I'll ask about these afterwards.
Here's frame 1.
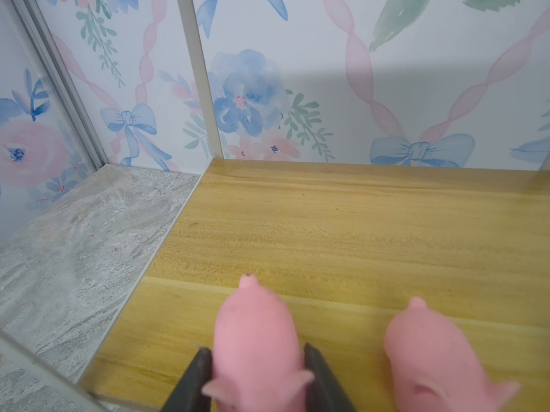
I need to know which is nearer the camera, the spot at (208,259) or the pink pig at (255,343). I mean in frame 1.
The pink pig at (255,343).
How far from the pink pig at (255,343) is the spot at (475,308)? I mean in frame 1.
121 mm.
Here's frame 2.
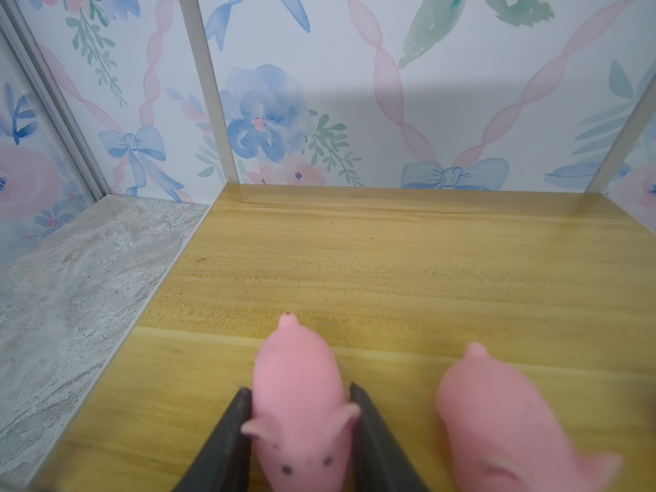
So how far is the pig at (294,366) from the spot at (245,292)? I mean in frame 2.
69 mm.
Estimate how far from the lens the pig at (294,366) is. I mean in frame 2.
87 mm.
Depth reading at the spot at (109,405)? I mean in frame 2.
101 mm.
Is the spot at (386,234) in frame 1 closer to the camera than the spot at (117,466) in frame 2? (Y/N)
N.
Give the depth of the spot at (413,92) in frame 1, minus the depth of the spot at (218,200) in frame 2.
185 mm.
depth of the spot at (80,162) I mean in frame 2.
507 mm.
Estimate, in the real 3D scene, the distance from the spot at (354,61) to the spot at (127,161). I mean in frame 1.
539 mm.
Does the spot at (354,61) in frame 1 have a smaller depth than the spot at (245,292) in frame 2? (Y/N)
N.
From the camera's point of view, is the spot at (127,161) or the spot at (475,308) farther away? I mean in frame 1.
The spot at (127,161).
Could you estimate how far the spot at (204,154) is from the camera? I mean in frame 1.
553 mm.
